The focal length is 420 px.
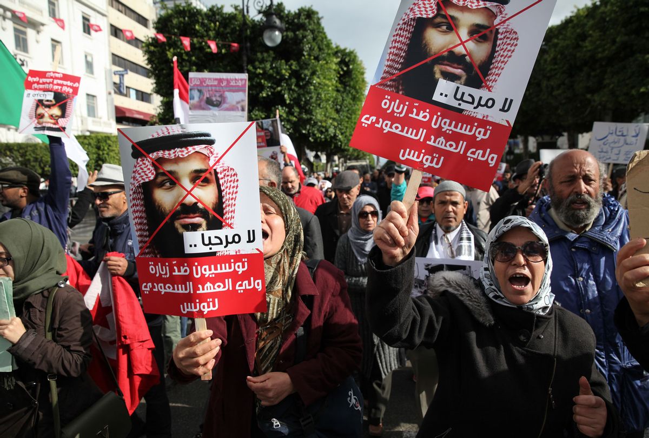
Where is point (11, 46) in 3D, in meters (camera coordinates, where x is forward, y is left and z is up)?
(24.42, 18.40, 10.11)

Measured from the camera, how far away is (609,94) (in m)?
20.6

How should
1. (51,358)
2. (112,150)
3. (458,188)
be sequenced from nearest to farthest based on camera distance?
(51,358) → (458,188) → (112,150)

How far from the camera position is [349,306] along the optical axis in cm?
197

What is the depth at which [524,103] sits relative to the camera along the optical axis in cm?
3008

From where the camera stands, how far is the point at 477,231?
3.31 metres

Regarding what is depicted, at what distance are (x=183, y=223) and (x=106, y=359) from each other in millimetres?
1389

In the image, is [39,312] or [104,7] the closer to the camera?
[39,312]

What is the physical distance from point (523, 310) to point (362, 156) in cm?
6681

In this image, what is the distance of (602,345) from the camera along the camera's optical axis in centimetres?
209

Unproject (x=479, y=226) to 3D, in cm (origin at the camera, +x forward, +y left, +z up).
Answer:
(548, -204, -10)

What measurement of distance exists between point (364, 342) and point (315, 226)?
1.06 m

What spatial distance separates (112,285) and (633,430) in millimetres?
2953

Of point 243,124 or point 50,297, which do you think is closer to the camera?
point 243,124

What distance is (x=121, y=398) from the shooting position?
7.56 feet

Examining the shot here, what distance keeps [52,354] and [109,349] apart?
592mm

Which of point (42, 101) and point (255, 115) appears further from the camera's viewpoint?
point (255, 115)

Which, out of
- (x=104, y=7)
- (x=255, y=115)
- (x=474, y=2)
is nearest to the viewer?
(x=474, y=2)

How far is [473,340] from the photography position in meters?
1.68

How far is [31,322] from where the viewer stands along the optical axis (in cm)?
208

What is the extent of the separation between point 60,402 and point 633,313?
2.57 metres

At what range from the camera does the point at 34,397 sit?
205 centimetres

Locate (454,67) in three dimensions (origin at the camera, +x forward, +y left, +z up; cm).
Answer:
(154, -48, 56)
